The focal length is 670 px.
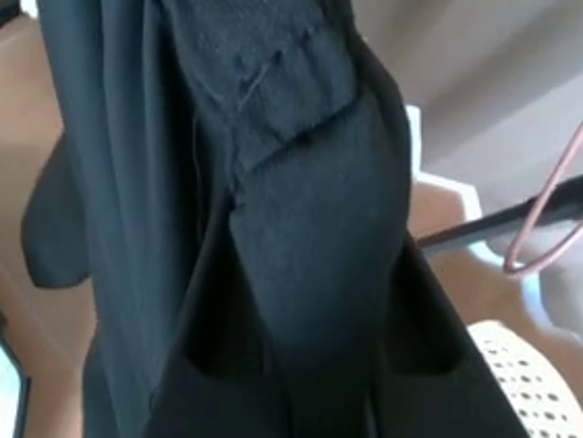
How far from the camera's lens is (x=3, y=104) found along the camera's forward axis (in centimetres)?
117.9

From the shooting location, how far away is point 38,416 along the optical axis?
1.138 meters

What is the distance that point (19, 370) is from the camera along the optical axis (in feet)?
2.958

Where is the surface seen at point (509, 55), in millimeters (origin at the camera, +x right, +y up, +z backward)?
(348, 264, -1086)

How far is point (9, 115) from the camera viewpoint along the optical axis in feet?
3.874

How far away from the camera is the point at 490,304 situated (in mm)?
1425

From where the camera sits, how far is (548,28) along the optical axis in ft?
3.249

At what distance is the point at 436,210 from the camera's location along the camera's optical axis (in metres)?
1.416

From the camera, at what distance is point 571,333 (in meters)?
1.421

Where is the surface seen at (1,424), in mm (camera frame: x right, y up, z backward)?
(-389, -275, -873)

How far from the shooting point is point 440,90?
1.268 meters

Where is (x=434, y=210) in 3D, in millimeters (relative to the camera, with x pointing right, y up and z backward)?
(295, 18, -1414)
